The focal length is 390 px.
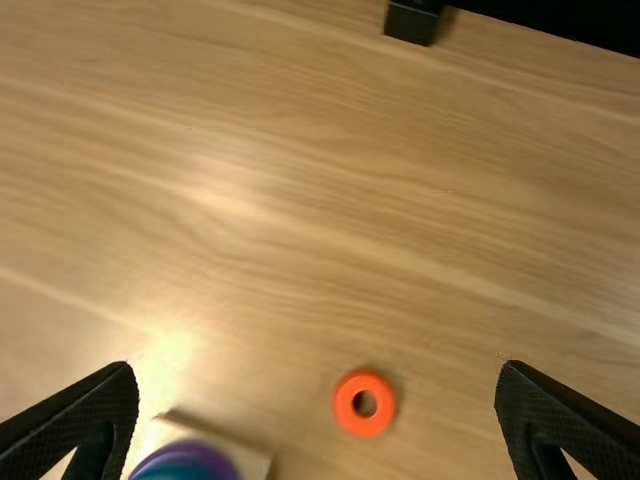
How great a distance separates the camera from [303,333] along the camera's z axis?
28.4cm

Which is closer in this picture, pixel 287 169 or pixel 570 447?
pixel 570 447

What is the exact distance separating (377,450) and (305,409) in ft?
0.184

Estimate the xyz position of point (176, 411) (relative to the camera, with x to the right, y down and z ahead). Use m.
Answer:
(-0.097, 0.121, 0.274)

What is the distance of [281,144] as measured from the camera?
317 millimetres

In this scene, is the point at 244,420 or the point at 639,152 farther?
the point at 639,152

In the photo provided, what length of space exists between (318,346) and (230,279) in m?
0.082

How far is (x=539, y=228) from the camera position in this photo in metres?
0.295

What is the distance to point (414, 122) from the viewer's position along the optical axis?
0.318 meters

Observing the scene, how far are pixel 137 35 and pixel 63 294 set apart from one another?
23.4 cm

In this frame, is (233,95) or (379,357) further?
(233,95)

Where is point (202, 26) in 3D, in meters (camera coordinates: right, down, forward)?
(-0.100, -0.193, 0.345)

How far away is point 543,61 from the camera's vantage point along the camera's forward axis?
1.071 feet

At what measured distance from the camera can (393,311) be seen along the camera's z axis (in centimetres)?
28.5

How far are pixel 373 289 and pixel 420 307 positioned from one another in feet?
0.120

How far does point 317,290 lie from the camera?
29.0 centimetres

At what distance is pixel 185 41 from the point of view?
0.342m

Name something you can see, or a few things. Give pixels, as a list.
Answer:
- small orange ring [342,405]
